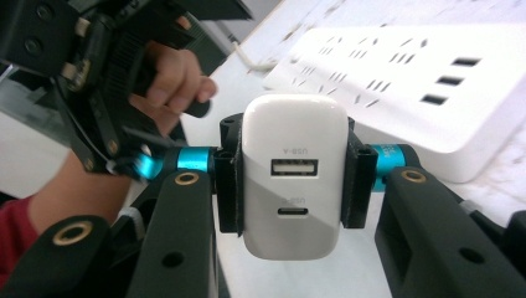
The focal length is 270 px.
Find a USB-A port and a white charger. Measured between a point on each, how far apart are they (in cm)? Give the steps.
USB-A port: at (283, 167), depth ≈ 9.0 cm
White charger: at (294, 133), depth ≈ 8.7 cm
Gap in the image plane ≈ 1.1 cm
Depth gap = 9.0 - 8.7 = 0.3 cm
Distance = √(gap in the image plane² + depth gap²) = √(1.1² + 0.3²) = 1.1 cm
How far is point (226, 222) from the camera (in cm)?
9.3
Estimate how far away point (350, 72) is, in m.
0.210
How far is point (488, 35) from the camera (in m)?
0.150
